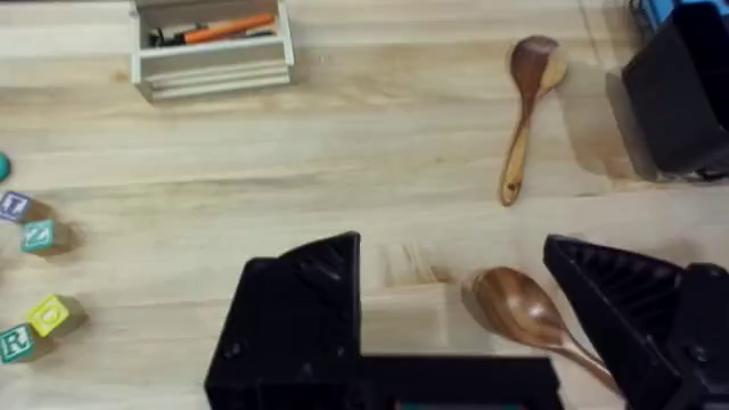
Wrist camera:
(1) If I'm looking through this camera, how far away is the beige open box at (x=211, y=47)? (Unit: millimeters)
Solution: 496
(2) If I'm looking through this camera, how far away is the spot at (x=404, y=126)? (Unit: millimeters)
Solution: 516
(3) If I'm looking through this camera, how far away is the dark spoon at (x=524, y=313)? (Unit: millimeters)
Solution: 435
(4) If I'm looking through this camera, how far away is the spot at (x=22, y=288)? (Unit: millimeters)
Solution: 440
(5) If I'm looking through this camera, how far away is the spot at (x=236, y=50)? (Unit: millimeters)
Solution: 504
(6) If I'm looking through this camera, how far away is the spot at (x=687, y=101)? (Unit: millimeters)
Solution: 411
